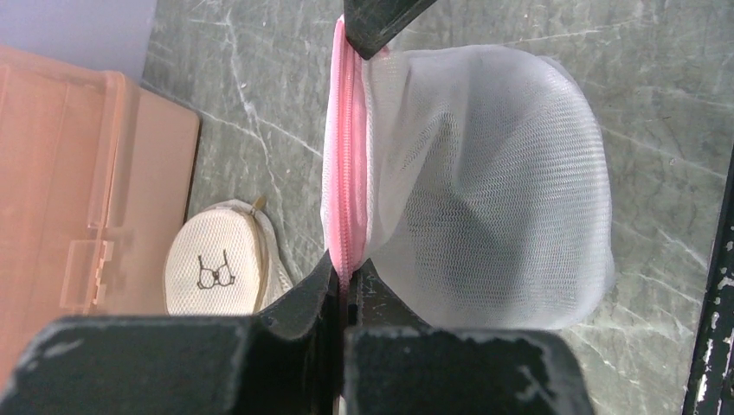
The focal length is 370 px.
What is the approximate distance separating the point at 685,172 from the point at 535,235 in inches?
5.06

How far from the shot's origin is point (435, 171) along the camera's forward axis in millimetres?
180

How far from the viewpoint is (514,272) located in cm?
18.0

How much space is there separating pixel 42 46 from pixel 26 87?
0.221 metres

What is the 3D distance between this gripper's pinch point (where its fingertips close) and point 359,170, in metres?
0.046

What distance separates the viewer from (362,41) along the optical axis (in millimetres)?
138

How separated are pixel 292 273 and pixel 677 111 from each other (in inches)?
13.12

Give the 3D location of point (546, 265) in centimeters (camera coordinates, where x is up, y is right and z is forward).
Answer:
(-2.7, 8.6, 17.7)

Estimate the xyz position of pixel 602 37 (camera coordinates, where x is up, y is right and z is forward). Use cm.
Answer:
(11.9, 16.3, 25.5)

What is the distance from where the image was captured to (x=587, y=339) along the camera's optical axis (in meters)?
0.243

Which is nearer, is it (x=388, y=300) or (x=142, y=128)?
(x=388, y=300)

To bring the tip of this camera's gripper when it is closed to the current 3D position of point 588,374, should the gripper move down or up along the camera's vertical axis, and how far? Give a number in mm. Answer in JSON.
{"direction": "down", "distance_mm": 90}

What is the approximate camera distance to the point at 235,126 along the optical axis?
0.455m

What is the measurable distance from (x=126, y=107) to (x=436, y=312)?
1.296 ft

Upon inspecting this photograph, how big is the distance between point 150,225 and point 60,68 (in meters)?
0.179

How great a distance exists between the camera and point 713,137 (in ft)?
0.719

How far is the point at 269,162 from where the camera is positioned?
41.7 centimetres

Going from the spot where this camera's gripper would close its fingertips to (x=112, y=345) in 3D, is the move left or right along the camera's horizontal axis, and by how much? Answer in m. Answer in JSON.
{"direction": "left", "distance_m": 0.016}

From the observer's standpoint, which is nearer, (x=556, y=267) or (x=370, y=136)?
(x=370, y=136)

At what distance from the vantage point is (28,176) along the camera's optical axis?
0.343 meters

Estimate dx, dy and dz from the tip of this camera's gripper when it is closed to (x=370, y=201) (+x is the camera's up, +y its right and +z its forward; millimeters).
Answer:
(20, 8, -35)

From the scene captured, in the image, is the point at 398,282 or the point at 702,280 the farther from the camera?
the point at 702,280

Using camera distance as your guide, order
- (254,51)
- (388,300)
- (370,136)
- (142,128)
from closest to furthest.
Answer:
(388,300)
(370,136)
(142,128)
(254,51)

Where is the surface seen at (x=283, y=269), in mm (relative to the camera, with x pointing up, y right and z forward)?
(-60, -83, 376)

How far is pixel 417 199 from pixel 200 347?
15.2 cm

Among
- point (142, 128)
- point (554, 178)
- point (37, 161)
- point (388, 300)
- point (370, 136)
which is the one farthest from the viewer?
point (142, 128)

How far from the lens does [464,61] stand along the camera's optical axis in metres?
0.188
